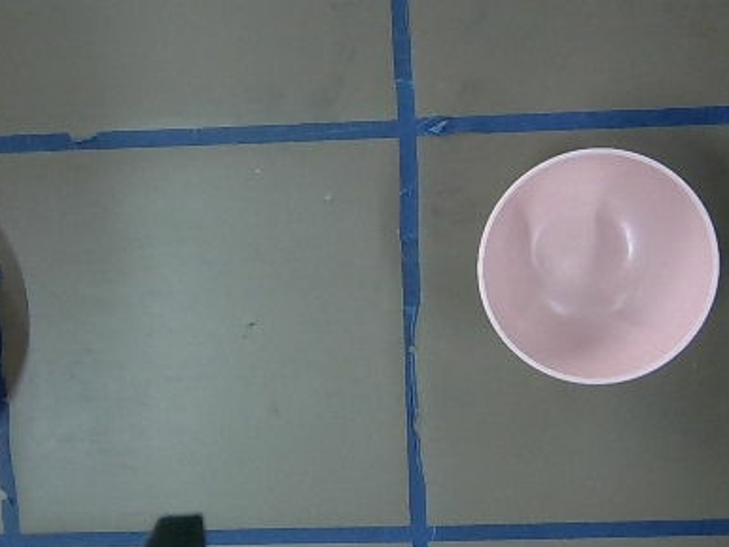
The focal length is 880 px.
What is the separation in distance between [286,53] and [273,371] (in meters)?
0.180

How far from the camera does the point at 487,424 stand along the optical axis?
508 millimetres

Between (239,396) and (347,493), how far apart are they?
0.277 ft

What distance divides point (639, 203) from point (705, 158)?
0.049 metres

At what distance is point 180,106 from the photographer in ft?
1.594

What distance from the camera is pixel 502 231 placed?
1.524 ft

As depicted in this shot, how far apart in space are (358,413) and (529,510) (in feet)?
0.373

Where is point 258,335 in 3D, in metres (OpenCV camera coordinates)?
(-0.060, 0.035, 0.508)

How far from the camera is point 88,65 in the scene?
48.6cm

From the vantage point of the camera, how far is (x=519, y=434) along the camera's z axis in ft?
1.666

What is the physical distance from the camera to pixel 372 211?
48.9 cm

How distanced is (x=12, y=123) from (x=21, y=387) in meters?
0.152

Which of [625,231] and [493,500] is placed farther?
[493,500]

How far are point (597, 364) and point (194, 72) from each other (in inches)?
10.51

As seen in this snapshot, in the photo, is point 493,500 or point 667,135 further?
point 493,500

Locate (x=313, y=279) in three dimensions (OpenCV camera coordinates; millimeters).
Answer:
(-29, 3, 499)

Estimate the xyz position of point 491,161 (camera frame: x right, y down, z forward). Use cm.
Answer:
(7.0, -6.2, 48.0)

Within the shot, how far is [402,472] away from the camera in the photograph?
0.517m

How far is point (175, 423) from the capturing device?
1.711 feet

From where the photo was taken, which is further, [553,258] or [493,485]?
[493,485]

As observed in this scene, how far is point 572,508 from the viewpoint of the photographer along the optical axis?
1.684ft
